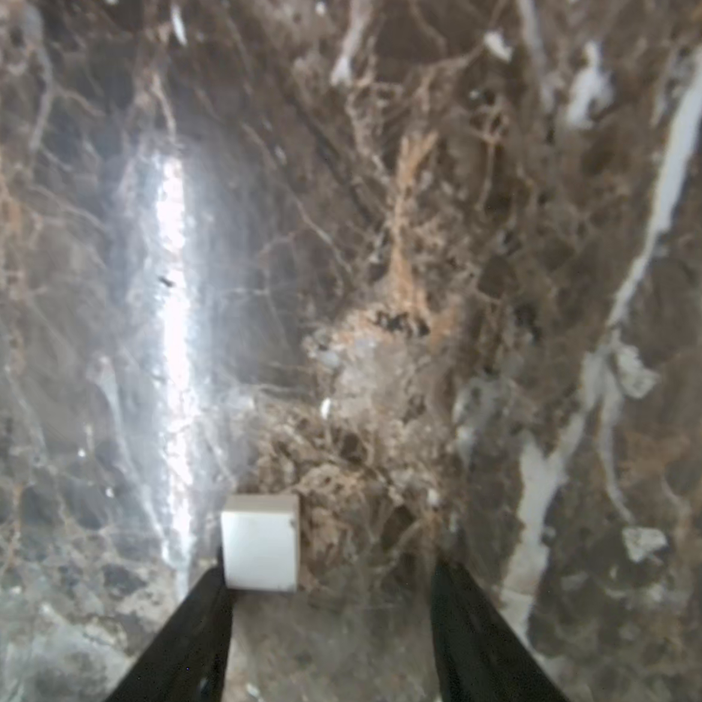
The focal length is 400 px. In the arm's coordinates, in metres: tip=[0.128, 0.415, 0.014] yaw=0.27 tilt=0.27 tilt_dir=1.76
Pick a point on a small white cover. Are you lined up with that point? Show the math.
Small white cover: at (259, 541)
Where the gripper would land: (336, 580)
Error right in the image ≈ -0.019 m
Error up in the image ≈ 0.011 m
Image right, in the arm's axes = (cos(yaw), sin(yaw)) = (cos(0.27), sin(0.27)) = (0.964, 0.267)
Image up, in the arm's axes = (-sin(yaw), cos(yaw)) = (-0.267, 0.964)
Move = error right × image right + error up × image up = -0.019 × (0.964, 0.267) + 0.011 × (-0.267, 0.964) = (-0.021, 0.006) m
Goal = tip + move = (0.128, 0.415) + (-0.021, 0.006) = (0.107, 0.421) m
Length of the move = √((-0.021)² + 0.006²) = 0.022 m
Lined up (within 0.02 m)? 0.022 ≥ 0.02, so no
